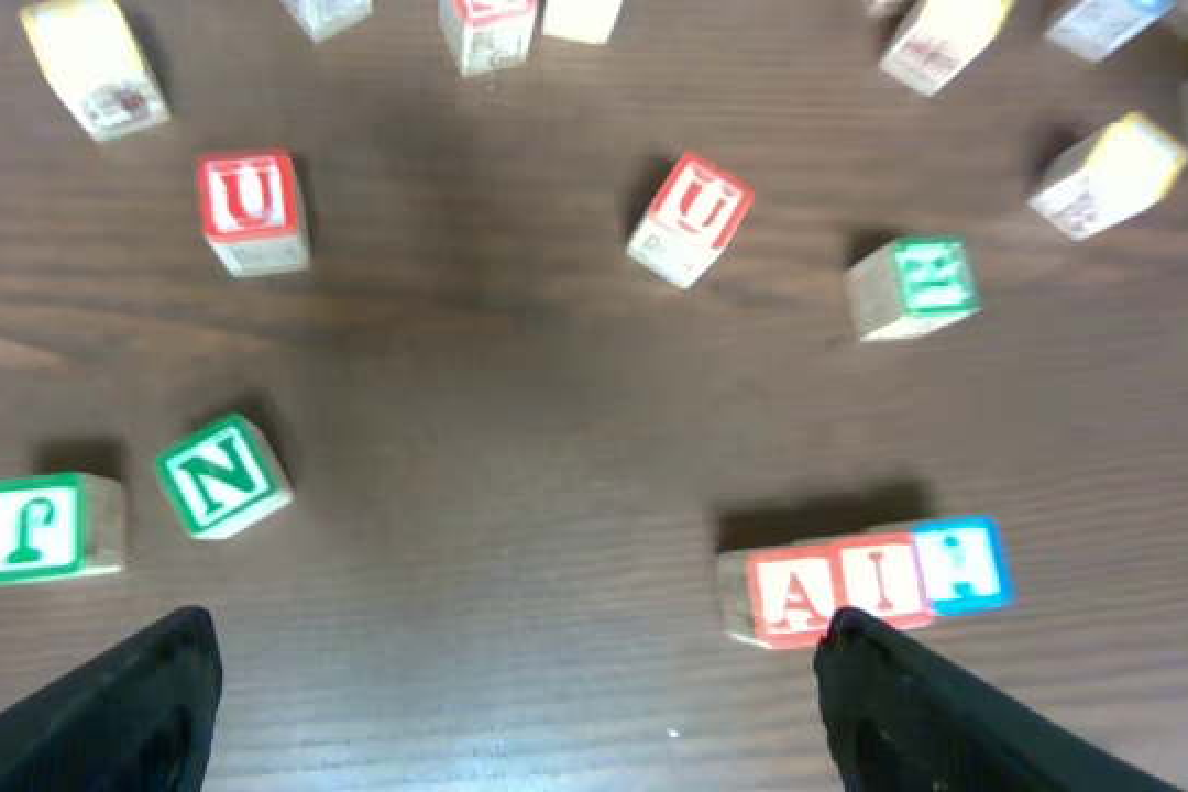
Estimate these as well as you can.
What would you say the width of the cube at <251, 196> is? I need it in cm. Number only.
3.3
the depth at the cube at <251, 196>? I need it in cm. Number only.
24.0
